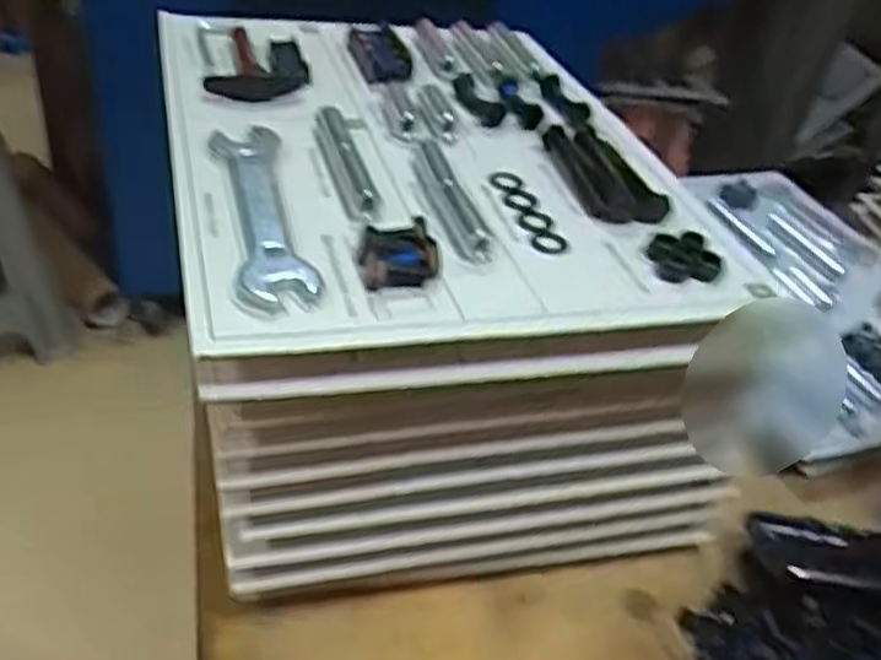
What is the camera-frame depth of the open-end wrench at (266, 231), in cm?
39.9
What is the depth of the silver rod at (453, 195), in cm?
43.0
